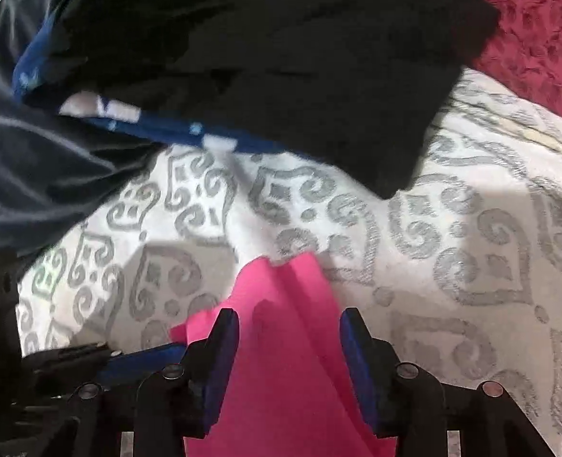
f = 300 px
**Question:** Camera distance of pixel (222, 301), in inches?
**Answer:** 6.3

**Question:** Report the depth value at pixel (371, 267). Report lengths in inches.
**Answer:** 5.9

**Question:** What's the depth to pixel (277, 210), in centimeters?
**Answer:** 18.0

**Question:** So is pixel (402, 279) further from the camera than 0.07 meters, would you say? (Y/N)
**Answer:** Y

